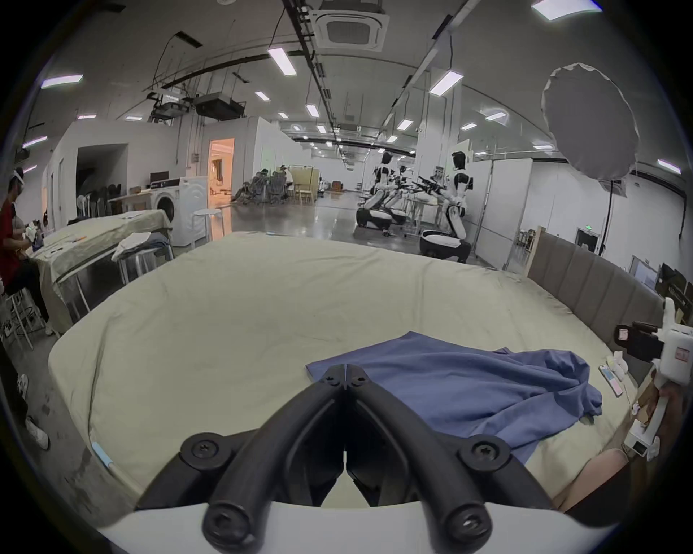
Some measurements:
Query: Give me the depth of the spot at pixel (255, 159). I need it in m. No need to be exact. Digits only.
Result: 5.87
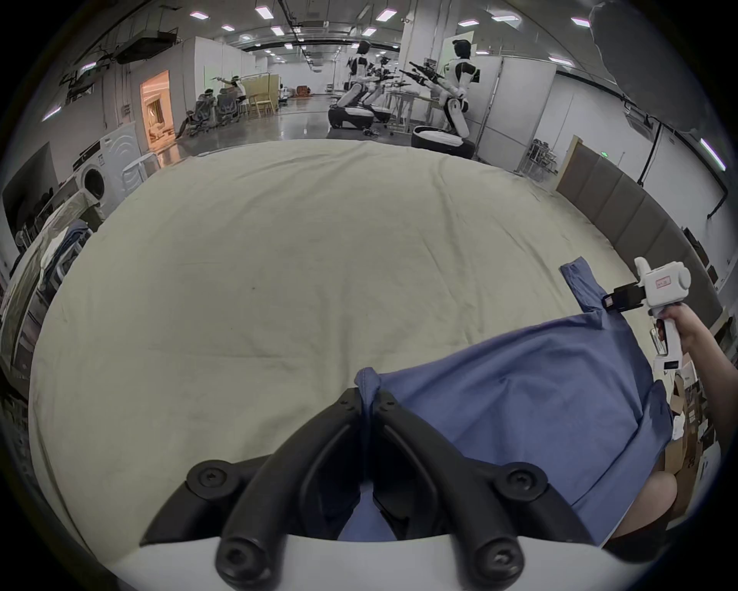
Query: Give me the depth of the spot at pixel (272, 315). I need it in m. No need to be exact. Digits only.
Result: 0.19
